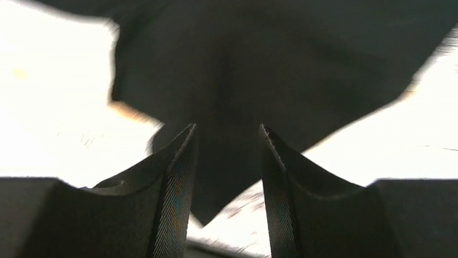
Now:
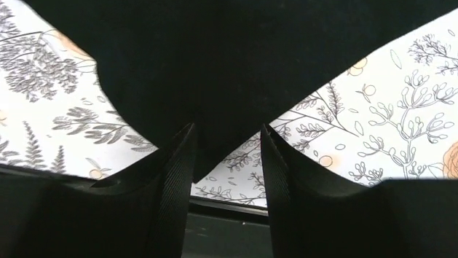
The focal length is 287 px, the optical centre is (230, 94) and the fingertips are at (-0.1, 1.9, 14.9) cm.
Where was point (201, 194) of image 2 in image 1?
[204, 239]
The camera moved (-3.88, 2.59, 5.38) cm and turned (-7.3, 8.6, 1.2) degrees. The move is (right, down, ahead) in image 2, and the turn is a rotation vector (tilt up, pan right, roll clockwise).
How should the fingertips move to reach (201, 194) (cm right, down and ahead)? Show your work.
In image 1: (204, 239)
Lens distortion: small
Without the rotation = (204, 239) rotated by (7.3, -8.6, -1.2) degrees = (165, 199)
Parallax in x = 165 - 201 = -36 px
Pixels from centre = 165 - 230 = -65 px
Depth = (focal length * move right - pixels from centre * move ahead) / parallax = (287 * (-3.88) - (-65) * 5.38) / (-36) = (-1113.56 - (-349.7)) / (-36) = -763.86 / (-36) = 21.2 cm
Right of the camera = (x - centre x) * depth / focal length = (201 - 230) * 21.2 / 287 = -2.1 cm
Down from the camera = (y - centre y) * depth / focal length = (194 - 94) * 21.2 / 287 = 7.4 cm
Offset = (right, down, depth) - fingertips = (-2.1, 7.4, 21.2) - (-0.1, 1.9, 14.9) = (-2.0, 5.5, 6.3) cm
Is that point where the fingertips would close? no
